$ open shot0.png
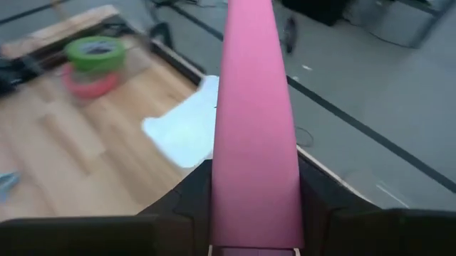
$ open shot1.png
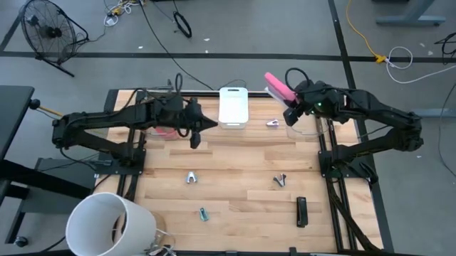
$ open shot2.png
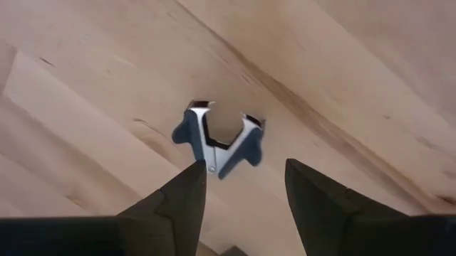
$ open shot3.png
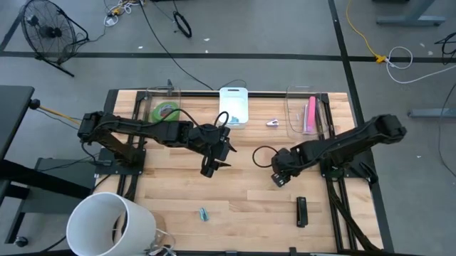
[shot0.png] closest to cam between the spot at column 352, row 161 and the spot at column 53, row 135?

The spot at column 53, row 135

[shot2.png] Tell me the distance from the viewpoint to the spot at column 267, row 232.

0.18m

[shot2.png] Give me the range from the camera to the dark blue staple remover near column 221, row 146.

0.15m

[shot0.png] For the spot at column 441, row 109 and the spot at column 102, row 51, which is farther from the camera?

The spot at column 441, row 109

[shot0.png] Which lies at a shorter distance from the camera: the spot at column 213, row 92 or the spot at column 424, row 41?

The spot at column 213, row 92

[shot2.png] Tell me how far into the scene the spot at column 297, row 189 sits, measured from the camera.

0.09m

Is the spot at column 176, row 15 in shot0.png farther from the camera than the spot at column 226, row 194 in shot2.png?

Yes

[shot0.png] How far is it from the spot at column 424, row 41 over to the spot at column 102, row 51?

2.77m

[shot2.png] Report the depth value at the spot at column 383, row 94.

0.14m

